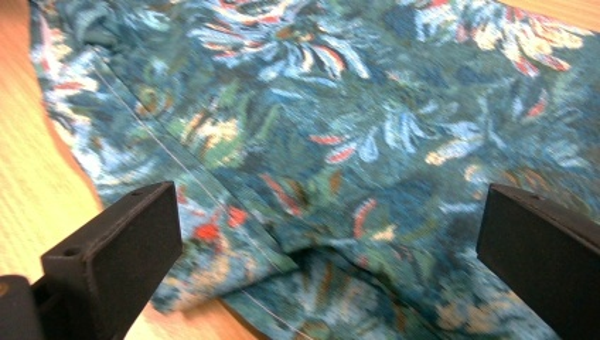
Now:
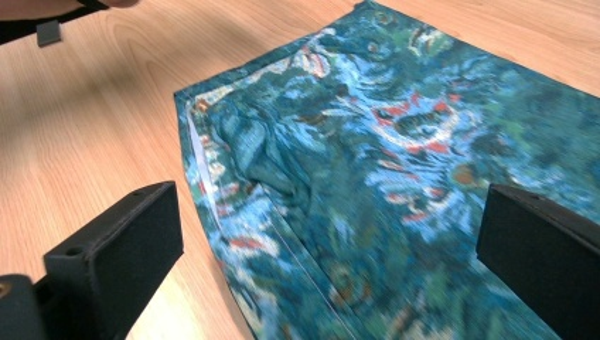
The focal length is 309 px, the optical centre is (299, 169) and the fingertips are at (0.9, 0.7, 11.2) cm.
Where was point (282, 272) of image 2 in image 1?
[98, 101]
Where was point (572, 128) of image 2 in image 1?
out of view
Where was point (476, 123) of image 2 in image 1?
out of view
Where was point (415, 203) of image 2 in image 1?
[231, 49]
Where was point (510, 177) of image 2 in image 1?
[317, 27]
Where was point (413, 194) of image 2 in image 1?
[233, 45]
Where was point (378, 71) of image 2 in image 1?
out of view
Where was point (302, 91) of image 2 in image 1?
out of view
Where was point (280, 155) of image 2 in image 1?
[120, 28]
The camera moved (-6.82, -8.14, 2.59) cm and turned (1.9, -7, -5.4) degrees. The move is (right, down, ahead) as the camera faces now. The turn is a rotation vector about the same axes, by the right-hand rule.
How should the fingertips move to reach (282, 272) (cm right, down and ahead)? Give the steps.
In image 1: (98, 101)
Lens distortion: small
With the camera's turn undone = (98, 101) rotated by (-1.9, 7, 5.4) degrees = (155, 100)
Disparity in y = 100 - 272 = -172 px
Pixels from centre = 100 - 169 = -69 px
Depth = (focal length * move down - pixels from centre * move ahead) / disparity = (309 * (-8.14) - (-69) * 2.59) / (-172) = (-2515.26 - (-178.71)) / (-172) = -2336.55 / (-172) = 13.6 cm
Right of the camera = (x - centre x) * depth / focal length = (282 - 299) * 13.6 / 309 = -0.7 cm
Down from the camera = (y - centre y) * depth / focal length = (272 - 169) * 13.6 / 309 = 4.5 cm
Offset = (right, down, depth) - fingertips = (-0.7, 4.5, 13.6) - (0.9, 0.7, 11.2) = (-1.6, 3.8, 2.4) cm
Between the fingers? no
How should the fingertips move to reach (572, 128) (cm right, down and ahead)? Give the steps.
In image 1: out of view, so can't triangulate
Depth ≈ 17.3 cm
Right of the camera ≈ 15.5 cm
Down from the camera ≈ -2.4 cm
Offset = (right, down, depth) - fingertips = (15.5, -2.4, 17.3) - (0.9, 0.7, 11.2) = (14.6, -3.1, 6.1) cm
Between the fingers? no
